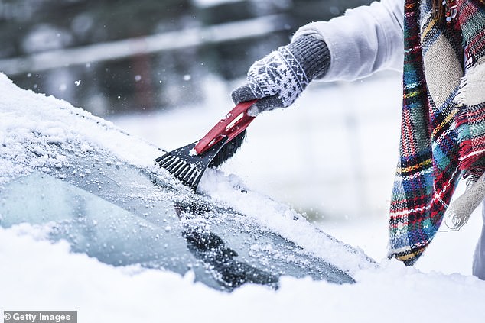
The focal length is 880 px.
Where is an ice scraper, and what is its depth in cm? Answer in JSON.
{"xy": [209, 147], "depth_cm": 128.0}
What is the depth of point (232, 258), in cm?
99.3
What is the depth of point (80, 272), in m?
0.911
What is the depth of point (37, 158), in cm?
104.8
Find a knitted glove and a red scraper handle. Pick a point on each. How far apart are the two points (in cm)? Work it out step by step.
Knitted glove: pixel (284, 74), depth ≈ 136.1 cm
Red scraper handle: pixel (227, 127), depth ≈ 130.7 cm
Offset in the image plane ≈ 12.1 cm
Depth offset = 136.1 - 130.7 = 5.4 cm
Distance = sqrt(offset in the image plane^2 + depth offset^2) = sqrt(12.1^2 + 5.4^2) = 13.3 cm
